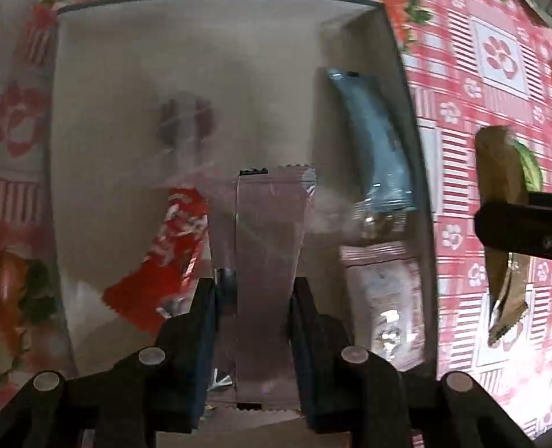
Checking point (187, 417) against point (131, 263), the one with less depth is point (187, 417).
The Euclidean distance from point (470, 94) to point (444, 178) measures eight centimetres.
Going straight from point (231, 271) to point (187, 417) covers six centimetres.
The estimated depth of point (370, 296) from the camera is nineteen centimetres.
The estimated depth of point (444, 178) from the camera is twenty-four centimetres.
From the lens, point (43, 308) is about eighteen centimetres away.
